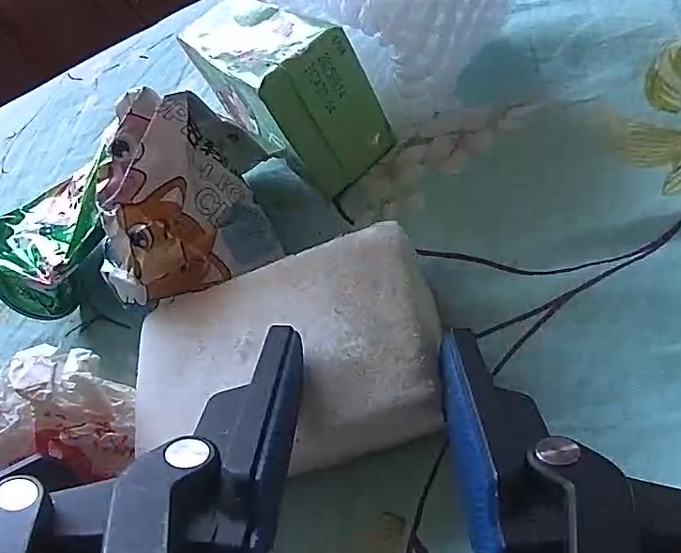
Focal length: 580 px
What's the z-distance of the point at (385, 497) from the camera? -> Roughly 125 millimeters
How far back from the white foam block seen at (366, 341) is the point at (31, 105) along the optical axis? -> Roughly 311 millimeters
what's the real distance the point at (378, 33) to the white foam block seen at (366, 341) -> Roughly 83 millimeters
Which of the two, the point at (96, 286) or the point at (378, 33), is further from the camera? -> The point at (96, 286)
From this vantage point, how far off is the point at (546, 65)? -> Roughly 166 millimeters
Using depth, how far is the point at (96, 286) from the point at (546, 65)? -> Roughly 189 millimeters
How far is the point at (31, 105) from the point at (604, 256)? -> Roughly 467 millimeters
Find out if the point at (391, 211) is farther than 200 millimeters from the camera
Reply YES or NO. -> NO
